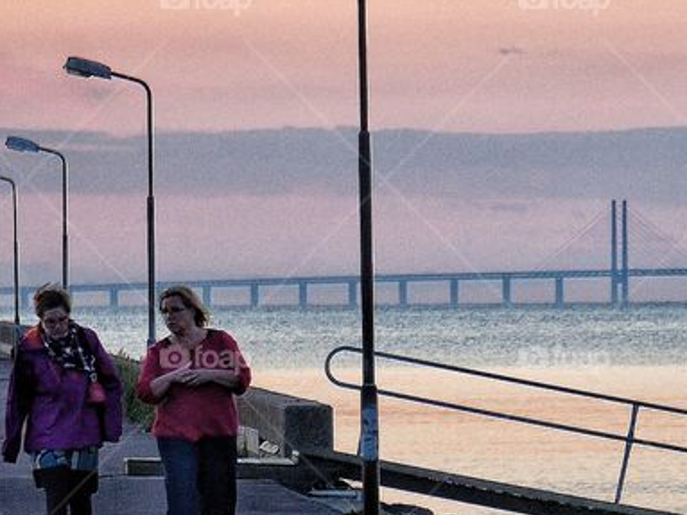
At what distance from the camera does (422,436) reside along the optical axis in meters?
53.6

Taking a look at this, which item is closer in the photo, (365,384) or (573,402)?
(365,384)

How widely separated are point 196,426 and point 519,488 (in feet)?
22.0

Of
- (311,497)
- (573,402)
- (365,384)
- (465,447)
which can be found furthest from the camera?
(573,402)

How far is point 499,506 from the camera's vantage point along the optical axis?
20.8m

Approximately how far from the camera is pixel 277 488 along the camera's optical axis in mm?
23279

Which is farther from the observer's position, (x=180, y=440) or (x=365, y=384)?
(x=365, y=384)

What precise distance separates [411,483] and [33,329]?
20.8 ft

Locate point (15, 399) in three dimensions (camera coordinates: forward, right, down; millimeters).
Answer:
(15052, -2038, 884)

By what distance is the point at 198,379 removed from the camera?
14.8 metres

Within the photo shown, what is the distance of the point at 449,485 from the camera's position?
2072cm

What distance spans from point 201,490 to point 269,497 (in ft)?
23.5

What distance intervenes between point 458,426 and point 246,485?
34528 mm

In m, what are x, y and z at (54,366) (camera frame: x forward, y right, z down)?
(14.90, -1.78, 0.68)

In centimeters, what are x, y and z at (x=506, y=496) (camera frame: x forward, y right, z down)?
(2072, 142, 208)

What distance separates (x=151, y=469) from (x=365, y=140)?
6.19 metres

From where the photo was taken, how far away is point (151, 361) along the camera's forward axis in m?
14.9

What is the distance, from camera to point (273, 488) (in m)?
23.3

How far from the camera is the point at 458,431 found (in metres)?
55.4

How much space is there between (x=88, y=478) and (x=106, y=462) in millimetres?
11500

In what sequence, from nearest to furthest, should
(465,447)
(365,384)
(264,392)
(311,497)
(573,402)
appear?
1. (365,384)
2. (311,497)
3. (264,392)
4. (465,447)
5. (573,402)

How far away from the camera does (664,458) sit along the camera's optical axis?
48.0 m

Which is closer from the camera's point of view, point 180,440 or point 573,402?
point 180,440
